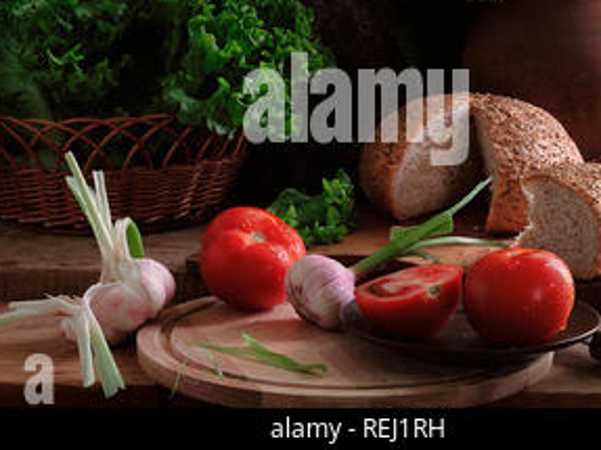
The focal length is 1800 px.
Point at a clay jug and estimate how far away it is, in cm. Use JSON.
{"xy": [572, 21], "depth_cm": 152.5}
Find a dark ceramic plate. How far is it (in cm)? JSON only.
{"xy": [470, 340], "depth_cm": 123.1}
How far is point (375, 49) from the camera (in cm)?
160.2
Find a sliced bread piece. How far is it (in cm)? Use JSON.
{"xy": [587, 216], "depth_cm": 132.0}
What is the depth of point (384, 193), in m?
1.47
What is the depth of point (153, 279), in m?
1.28
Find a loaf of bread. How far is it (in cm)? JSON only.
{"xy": [486, 153], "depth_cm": 145.5}
